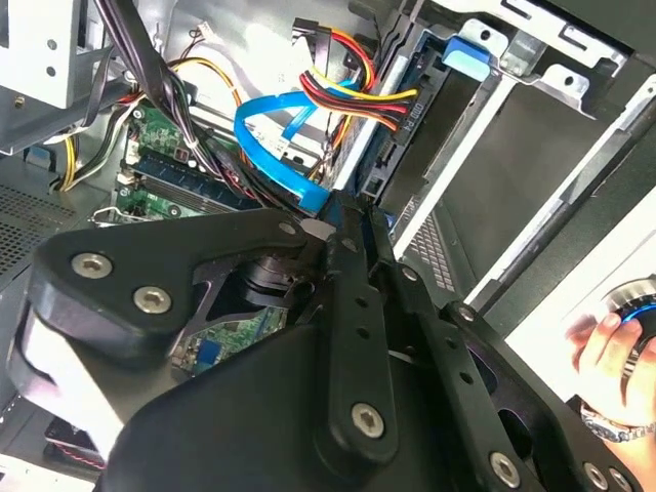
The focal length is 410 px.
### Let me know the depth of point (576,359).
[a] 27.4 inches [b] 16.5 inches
b

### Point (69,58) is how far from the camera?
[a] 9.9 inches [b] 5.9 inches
b

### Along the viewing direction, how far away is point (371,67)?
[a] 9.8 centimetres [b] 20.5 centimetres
b

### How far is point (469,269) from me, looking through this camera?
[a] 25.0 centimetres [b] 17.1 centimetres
a

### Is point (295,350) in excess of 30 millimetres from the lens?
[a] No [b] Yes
b

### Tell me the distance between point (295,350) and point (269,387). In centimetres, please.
1.2 centimetres

